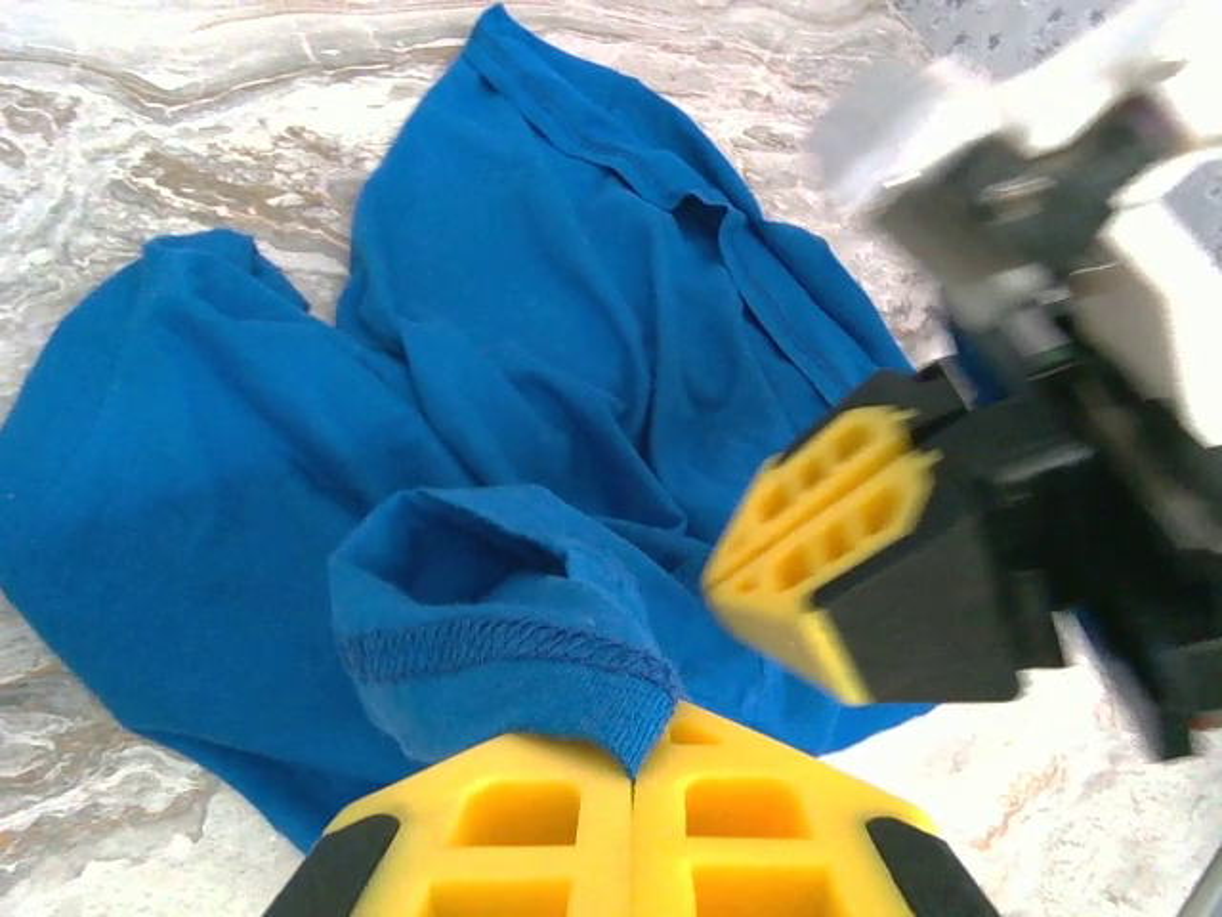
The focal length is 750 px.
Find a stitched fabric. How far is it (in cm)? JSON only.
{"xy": [354, 472], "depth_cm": 26.8}
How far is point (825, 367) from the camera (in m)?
0.385
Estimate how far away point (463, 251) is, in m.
0.367
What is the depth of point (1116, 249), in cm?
11.4
